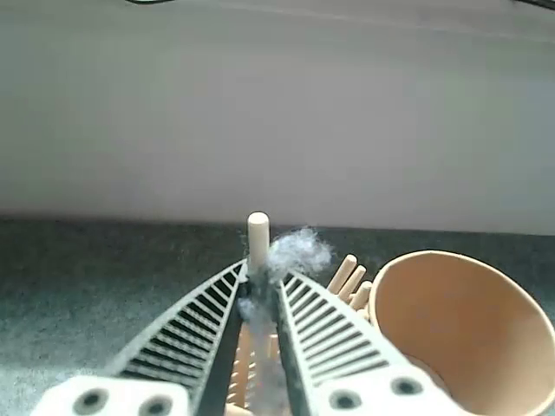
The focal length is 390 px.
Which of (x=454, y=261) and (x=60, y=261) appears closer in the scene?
(x=454, y=261)

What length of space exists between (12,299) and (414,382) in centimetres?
39.8

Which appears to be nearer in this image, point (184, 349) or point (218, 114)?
point (184, 349)

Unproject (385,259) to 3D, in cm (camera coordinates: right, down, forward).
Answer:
(12.1, 5.8, 44.0)

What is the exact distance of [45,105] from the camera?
0.36 meters

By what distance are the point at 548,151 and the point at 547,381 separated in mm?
330

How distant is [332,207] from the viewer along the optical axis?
45.0 cm

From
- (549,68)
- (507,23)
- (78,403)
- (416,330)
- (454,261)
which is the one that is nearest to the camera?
(78,403)

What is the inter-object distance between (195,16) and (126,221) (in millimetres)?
243

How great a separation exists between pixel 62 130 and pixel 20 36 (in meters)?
0.09

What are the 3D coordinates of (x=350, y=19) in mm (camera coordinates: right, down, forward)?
(55, -141, 293)

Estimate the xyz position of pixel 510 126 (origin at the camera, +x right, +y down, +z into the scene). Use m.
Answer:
(0.226, -0.080, 0.381)

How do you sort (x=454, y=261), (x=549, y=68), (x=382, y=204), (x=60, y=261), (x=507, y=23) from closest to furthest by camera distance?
(x=454, y=261) → (x=507, y=23) → (x=549, y=68) → (x=60, y=261) → (x=382, y=204)

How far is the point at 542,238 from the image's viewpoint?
1.607 feet

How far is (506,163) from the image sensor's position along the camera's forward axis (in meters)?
0.41

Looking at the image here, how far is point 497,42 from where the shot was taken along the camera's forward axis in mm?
321

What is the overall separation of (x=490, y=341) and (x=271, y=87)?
258 millimetres

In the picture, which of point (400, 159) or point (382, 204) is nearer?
point (400, 159)

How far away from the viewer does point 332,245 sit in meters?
0.45

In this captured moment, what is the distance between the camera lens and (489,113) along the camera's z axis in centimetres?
37.0

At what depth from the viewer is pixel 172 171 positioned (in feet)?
1.34

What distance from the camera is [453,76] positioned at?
1.122 ft

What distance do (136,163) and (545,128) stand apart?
1.338 feet
